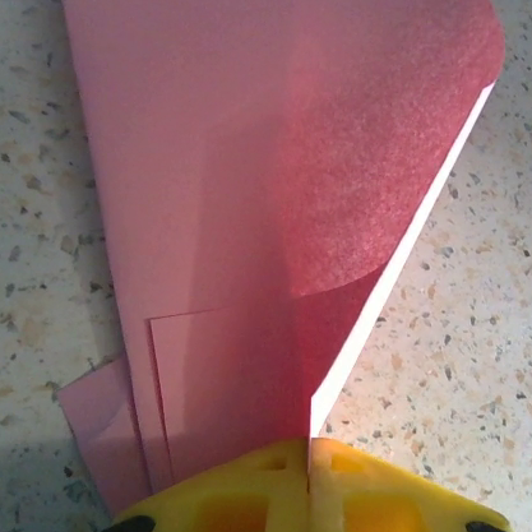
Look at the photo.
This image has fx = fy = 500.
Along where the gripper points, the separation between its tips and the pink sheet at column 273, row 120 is 5 cm.
